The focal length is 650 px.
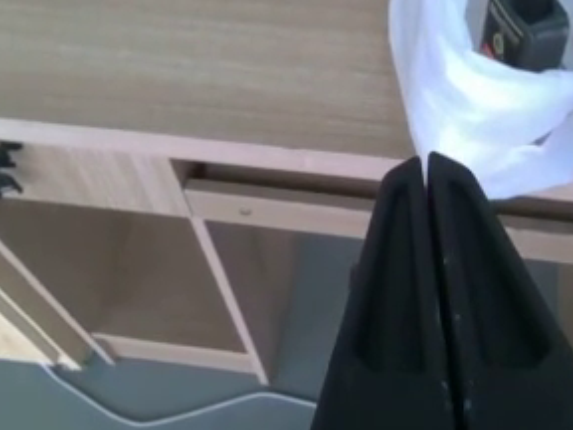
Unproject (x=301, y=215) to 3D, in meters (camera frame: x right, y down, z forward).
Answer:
(0.013, 0.001, 0.566)

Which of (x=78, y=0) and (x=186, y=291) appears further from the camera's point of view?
(x=186, y=291)

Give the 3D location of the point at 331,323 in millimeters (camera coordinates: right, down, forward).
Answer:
(77, 183, 1111)

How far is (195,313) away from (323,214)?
20.27 inches

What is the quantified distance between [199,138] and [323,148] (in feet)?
0.292

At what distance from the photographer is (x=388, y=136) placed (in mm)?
464

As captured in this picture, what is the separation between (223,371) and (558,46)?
2.695ft

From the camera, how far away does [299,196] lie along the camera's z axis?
1.819 feet

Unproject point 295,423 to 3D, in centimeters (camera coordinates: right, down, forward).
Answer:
(1.5, 32.3, 102.4)

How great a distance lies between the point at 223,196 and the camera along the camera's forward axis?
56.5 centimetres

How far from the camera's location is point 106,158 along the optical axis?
0.541 metres

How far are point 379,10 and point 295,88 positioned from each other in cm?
11.1

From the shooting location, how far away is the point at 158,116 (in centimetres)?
49.1

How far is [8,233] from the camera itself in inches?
30.47

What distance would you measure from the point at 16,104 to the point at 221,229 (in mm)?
243

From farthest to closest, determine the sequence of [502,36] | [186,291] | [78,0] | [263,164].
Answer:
1. [186,291]
2. [78,0]
3. [263,164]
4. [502,36]

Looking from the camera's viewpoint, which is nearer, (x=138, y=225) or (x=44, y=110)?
(x=44, y=110)

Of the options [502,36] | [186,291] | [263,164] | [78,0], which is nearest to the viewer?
[502,36]

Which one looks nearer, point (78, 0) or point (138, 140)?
point (138, 140)

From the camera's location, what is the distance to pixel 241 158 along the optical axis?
483 millimetres

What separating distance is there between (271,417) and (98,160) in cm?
61.9

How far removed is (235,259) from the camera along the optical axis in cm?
75.7

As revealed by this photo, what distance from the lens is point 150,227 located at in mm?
1095
